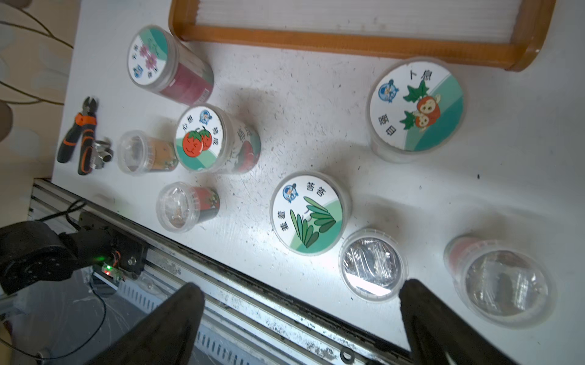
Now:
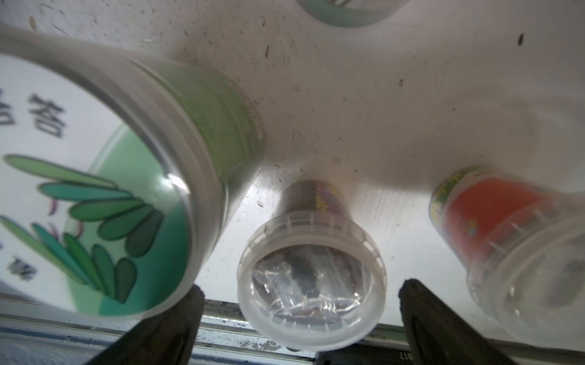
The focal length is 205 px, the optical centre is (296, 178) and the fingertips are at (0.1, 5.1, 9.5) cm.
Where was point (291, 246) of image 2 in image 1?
[365, 239]
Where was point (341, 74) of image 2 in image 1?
[391, 180]
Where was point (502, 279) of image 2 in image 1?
[462, 273]
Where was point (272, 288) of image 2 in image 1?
[353, 261]
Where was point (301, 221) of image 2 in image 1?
[370, 231]
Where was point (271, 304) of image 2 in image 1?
[352, 268]
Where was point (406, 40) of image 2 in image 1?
[422, 170]
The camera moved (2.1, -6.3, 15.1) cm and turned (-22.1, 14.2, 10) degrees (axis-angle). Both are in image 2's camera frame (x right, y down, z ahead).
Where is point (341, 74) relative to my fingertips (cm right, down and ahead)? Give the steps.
Match in image 1: (391, 180)
Lens distortion: small, but non-square pixels can throw off triangulation
Depth ≈ 11.8 cm
Right of the camera ≈ 2.6 cm
Down from the camera ≈ -5.6 cm
From the fingertips = (right, down, depth) - fingertips = (2.6, -5.6, 11.8) - (0.1, 5.1, 9.5) = (2.5, -10.7, 2.3) cm
Is that point where the fingertips would close? no
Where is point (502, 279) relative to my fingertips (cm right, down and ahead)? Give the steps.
Match in image 1: (462, 273)
Lens distortion: small
With the camera's turn undone = (462, 273) rotated by (22.1, -14.2, -10) degrees = (388, 161)
Shift in y = 161 - 279 = -118 px
Pixels from centre = 161 - 178 = -17 px
Depth = (focal length * move down - pixels from centre * move ahead) / shift = (205 * (-6.3) - (-17) * 15.1) / (-118) = (-1291.5 - (-256.7)) / (-118) = -1034.8 / (-118) = 8.8 cm
Right of the camera ≈ 8.9 cm
Down from the camera ≈ 4.0 cm
From the fingertips = (right, down, depth) - fingertips = (8.9, 4.0, 8.8) - (0.1, 5.1, 9.5) = (8.8, -1.1, -0.7) cm
Is that point where the fingertips would close? no
